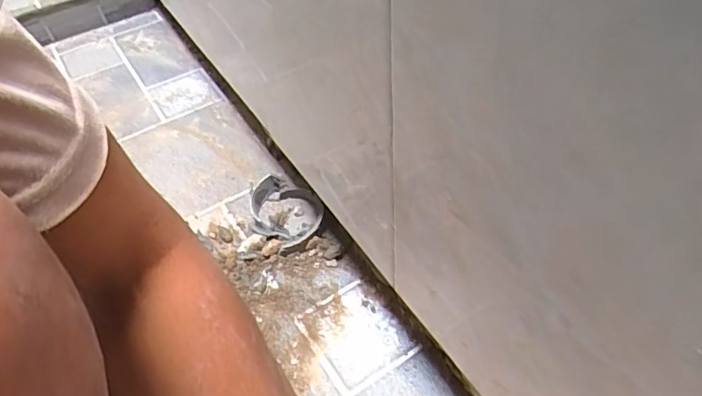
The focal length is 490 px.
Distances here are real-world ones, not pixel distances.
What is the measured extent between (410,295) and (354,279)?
0.167 m

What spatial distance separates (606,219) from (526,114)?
0.047 meters

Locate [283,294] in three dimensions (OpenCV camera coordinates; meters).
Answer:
(-0.075, 0.106, 0.538)

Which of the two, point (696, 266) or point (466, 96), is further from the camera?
point (466, 96)

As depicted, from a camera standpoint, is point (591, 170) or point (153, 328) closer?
point (591, 170)

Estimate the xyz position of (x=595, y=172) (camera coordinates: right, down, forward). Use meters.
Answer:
(0.084, -0.009, 0.168)

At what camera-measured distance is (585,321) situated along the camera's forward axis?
0.210 metres

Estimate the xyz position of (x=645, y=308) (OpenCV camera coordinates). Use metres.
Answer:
(0.106, 0.040, 0.175)

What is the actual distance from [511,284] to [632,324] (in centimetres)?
7.6

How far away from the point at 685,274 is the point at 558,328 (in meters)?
0.085

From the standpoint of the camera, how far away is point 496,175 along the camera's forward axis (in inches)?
8.64

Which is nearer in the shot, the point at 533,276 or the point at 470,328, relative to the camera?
the point at 533,276

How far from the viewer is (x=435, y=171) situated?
0.266 meters

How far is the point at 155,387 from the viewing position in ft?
0.842

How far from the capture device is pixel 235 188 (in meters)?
0.655

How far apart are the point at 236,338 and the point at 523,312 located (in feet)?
0.504

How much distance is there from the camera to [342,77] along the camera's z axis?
81.3cm

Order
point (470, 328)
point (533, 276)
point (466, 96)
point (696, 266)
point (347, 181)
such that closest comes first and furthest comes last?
point (696, 266) < point (466, 96) < point (533, 276) < point (470, 328) < point (347, 181)

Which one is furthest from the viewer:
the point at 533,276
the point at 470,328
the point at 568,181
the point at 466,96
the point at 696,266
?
the point at 470,328

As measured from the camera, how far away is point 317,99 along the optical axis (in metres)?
0.836

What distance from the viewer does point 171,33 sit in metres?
0.907

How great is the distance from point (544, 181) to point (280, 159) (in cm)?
51.7

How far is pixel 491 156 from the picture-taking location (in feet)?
0.707
